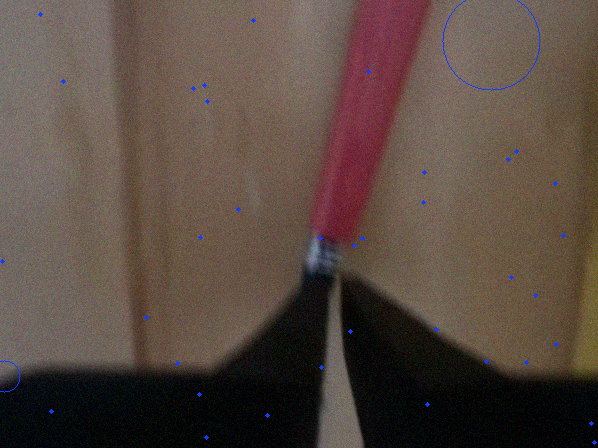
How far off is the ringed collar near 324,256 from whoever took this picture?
Approximately 103mm
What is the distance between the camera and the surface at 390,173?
Approximately 101mm
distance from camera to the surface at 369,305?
Approximately 86mm
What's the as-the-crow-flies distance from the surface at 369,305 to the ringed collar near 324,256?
Approximately 21mm
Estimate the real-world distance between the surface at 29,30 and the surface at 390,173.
Approximately 91mm
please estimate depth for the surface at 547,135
Approximately 105mm
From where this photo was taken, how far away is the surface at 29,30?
Approximately 92mm
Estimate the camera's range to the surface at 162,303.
Approximately 108mm
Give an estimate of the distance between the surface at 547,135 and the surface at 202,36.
Approximately 91mm
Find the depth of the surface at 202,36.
Approximately 95mm
